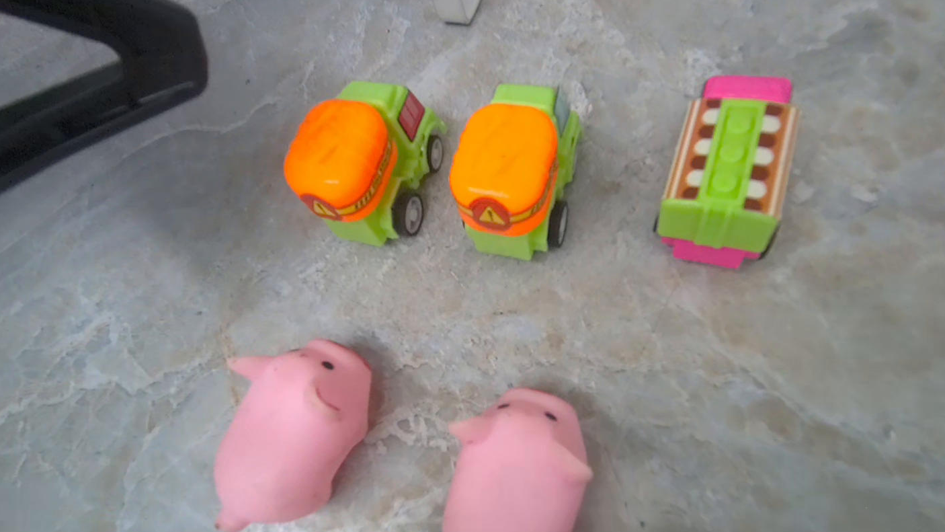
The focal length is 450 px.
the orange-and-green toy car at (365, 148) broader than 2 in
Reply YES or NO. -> NO
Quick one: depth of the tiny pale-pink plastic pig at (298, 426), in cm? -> The tiny pale-pink plastic pig at (298, 426) is at a depth of 10.9 cm.
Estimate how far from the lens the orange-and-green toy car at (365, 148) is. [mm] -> The distance from the camera to the orange-and-green toy car at (365, 148) is 120 mm.
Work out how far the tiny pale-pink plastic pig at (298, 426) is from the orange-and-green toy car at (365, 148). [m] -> The distance of the tiny pale-pink plastic pig at (298, 426) from the orange-and-green toy car at (365, 148) is about 0.069 m.
